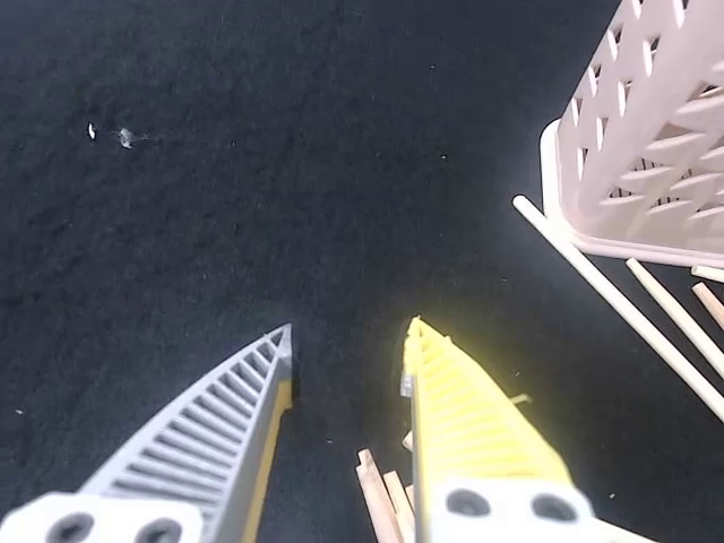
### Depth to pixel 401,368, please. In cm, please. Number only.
18

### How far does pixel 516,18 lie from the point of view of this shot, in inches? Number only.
11

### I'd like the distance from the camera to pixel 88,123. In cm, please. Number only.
23

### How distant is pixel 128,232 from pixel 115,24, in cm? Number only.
13

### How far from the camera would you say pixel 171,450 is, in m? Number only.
0.09

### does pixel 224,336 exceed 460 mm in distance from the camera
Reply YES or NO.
NO.

